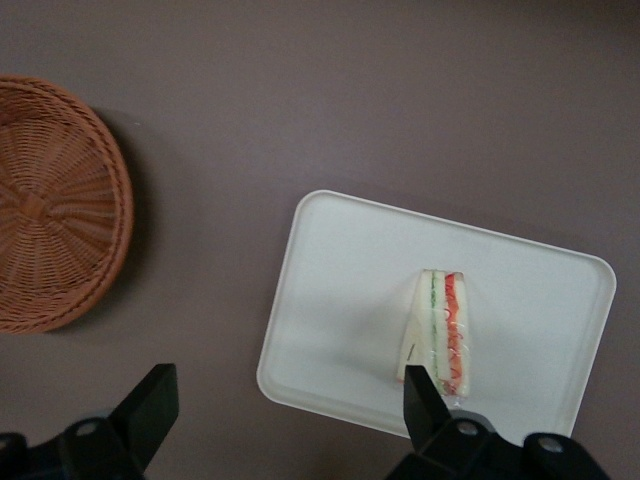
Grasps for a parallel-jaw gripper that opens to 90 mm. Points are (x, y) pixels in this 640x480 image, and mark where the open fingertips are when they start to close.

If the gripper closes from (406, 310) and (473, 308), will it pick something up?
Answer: Yes

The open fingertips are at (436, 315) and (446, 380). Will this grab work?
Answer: No

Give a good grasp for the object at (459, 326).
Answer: [[409, 329], [472, 331]]

